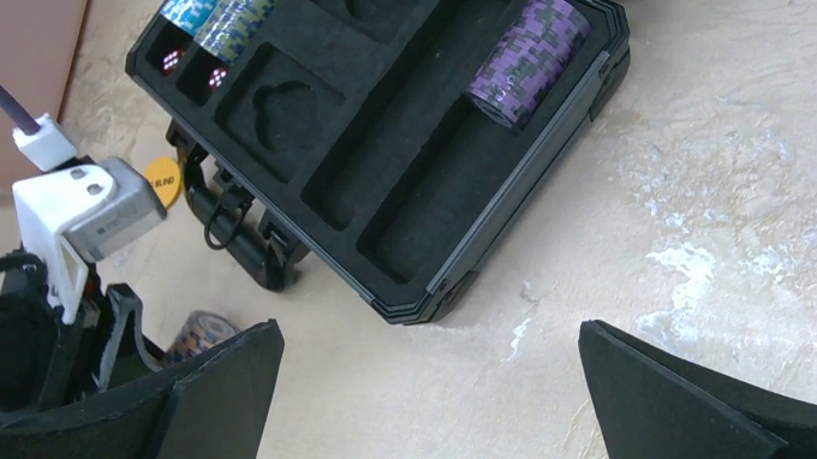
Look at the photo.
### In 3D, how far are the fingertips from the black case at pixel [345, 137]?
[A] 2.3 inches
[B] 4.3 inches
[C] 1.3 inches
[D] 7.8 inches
D

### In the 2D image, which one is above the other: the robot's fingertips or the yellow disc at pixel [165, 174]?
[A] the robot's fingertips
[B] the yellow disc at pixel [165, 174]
B

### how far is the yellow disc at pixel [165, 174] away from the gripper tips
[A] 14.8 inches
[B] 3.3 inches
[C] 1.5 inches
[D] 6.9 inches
A

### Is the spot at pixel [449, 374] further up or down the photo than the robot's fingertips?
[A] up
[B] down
B

